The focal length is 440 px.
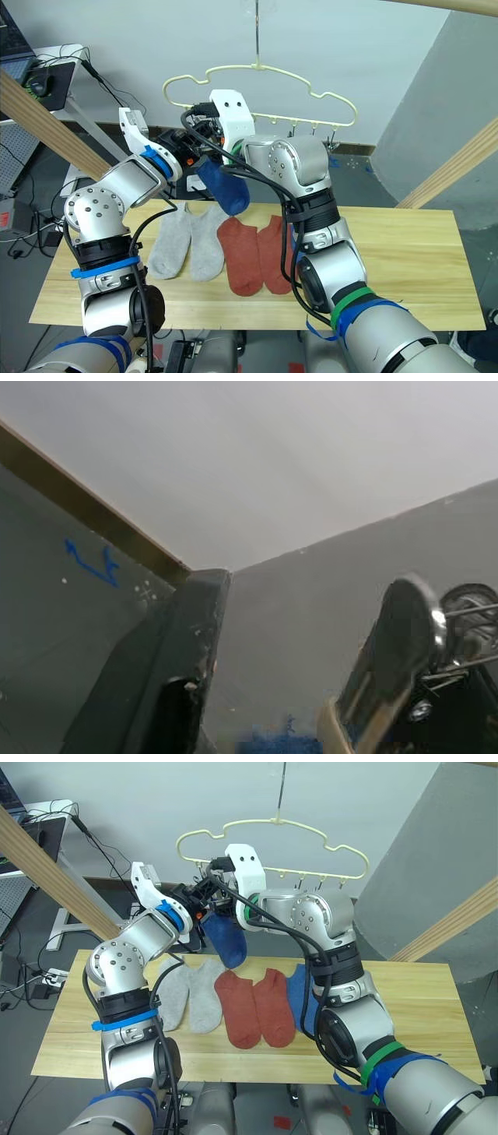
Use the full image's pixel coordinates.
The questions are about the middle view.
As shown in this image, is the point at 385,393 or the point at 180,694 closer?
the point at 180,694

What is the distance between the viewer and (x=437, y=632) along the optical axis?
0.233 ft

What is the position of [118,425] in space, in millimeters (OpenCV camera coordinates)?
(-215, -235, 739)

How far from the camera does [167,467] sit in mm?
795

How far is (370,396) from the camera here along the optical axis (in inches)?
25.46

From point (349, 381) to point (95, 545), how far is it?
0.574 m

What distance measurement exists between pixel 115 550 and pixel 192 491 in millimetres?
223

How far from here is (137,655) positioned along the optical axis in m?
0.068

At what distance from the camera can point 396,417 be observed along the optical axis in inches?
26.47

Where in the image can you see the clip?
(398, 651)

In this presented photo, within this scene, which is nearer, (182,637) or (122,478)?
(182,637)

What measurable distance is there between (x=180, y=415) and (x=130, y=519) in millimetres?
269

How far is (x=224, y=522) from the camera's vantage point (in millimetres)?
881

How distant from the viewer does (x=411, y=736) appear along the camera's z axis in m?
0.069

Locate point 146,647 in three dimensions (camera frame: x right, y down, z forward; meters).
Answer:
(-0.016, 0.013, 0.069)

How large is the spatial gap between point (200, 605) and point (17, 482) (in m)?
0.859

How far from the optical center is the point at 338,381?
24.84 inches

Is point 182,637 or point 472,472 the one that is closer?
point 182,637
